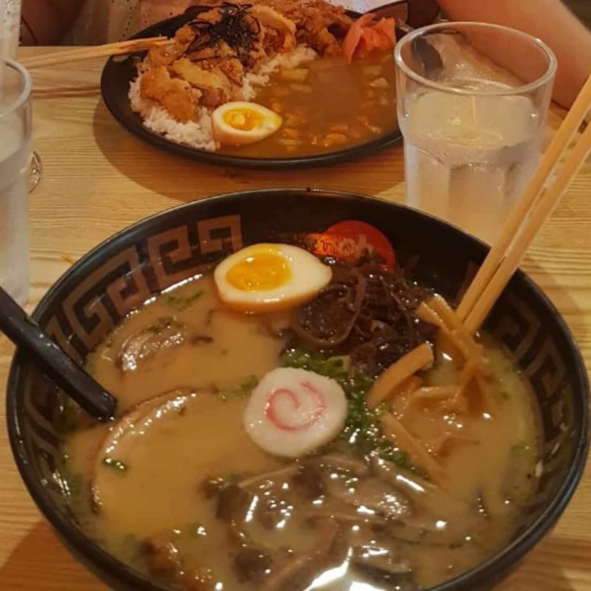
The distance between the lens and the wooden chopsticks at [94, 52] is 824 mm.
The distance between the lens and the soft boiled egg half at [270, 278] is 624 mm.
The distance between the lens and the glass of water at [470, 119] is 668 mm.
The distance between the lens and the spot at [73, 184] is 733 mm.
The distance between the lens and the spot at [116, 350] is 597 mm.
